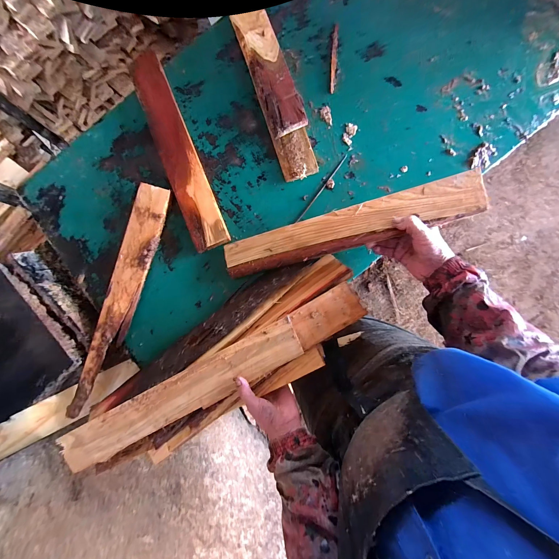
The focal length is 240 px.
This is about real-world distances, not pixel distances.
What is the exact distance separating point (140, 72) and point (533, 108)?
84.8 cm

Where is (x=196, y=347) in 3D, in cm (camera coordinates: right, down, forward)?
(-16.1, 13.2, 47.6)

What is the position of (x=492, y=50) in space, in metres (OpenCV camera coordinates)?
(0.458, -0.491, 0.528)

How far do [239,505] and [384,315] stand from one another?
3.360 feet

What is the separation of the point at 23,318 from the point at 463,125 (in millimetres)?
1028

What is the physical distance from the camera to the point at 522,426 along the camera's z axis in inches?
7.29

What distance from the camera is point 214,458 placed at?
2.770 feet

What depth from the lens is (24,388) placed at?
522mm

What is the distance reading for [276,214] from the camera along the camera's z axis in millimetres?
527

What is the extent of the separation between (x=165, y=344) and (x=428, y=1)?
951 millimetres

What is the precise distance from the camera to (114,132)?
58.3 cm

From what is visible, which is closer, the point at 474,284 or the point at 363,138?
the point at 474,284

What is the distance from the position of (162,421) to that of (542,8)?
1162mm

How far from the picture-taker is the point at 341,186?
1.699 ft

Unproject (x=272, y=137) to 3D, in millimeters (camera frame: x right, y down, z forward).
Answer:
(-15, -304, 525)

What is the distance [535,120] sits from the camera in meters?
0.511

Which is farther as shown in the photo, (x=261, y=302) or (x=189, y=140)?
(x=189, y=140)

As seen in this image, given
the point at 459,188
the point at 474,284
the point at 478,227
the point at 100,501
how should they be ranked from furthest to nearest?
the point at 478,227
the point at 100,501
the point at 459,188
the point at 474,284

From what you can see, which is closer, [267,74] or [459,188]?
[459,188]

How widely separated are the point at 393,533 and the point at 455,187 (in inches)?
17.57

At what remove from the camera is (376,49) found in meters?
0.535

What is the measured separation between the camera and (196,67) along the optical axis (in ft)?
1.888

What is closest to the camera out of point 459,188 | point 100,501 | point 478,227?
point 459,188
